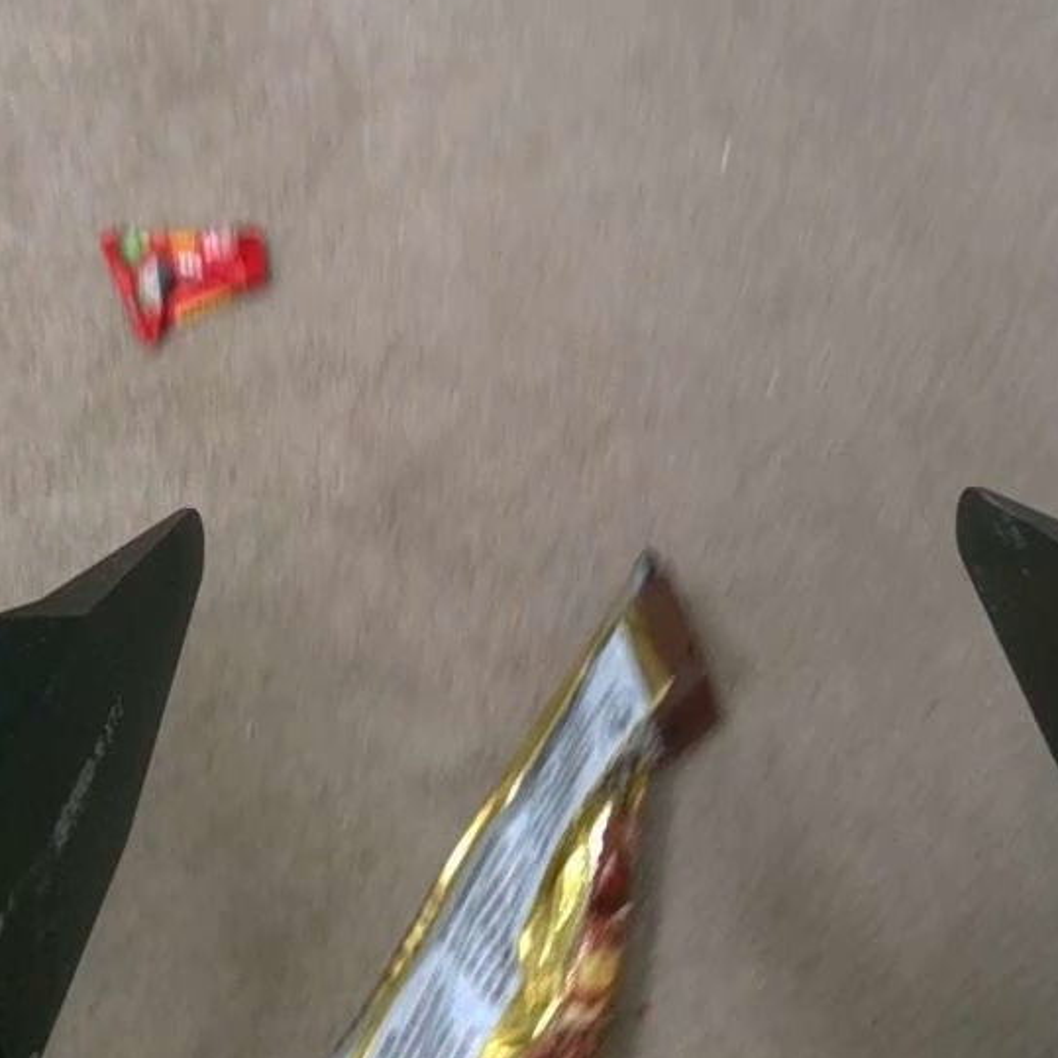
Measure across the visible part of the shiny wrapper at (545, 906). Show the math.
Actual size ≈ 6.0 cm
Opposite edges: (452, 850), (624, 953)
Size in the image = √((624 - 452)² + (953 - 850)²) = 200 px
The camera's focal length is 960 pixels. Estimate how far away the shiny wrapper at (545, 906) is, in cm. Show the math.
Depth = focal length · actual size / size in the image = 960 · 6.0 / 200 = 28.8 cm
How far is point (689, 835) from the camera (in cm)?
29.8
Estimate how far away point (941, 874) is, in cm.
27.8
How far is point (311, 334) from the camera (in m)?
0.410
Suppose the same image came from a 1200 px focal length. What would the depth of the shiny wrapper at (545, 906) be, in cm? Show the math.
Depth = focal length · actual size / size in the image = 1200 · 6.0 / 200 = 36.0 cm
